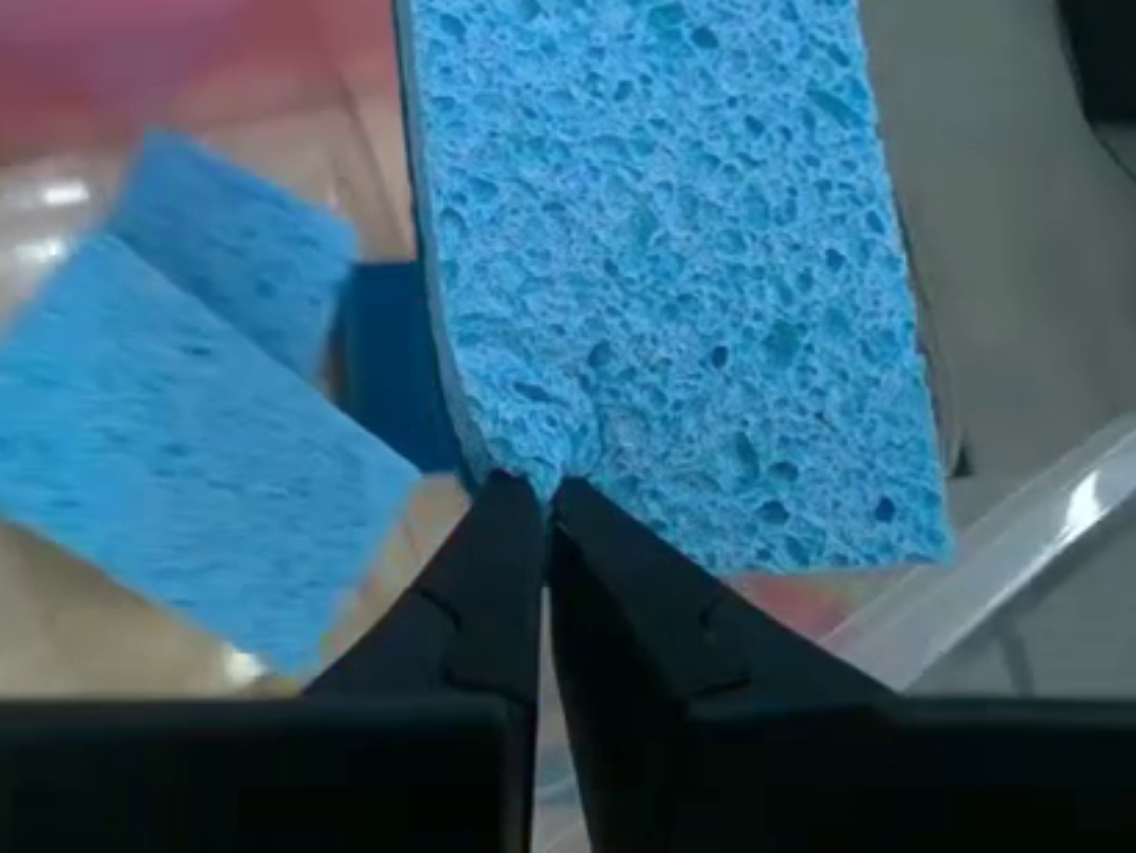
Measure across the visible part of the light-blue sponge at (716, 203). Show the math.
Actual size ≈ 6.9 cm
Opposite edges: (424, 240), (889, 182)
Apparent size = √((889 − 424)² + (240 − 182)²) = 469 px
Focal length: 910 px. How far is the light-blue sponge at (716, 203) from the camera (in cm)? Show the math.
Depth = focal length × actual size / apparent size = 910 × 6.9 / 469 = 13.4 cm
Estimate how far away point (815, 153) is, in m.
0.134
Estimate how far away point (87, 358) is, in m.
0.198
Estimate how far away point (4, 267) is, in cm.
23.1
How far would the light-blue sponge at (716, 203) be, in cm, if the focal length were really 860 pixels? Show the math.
Depth = focal length × actual size / apparent size = 860 × 6.9 / 469 = 12.7 cm
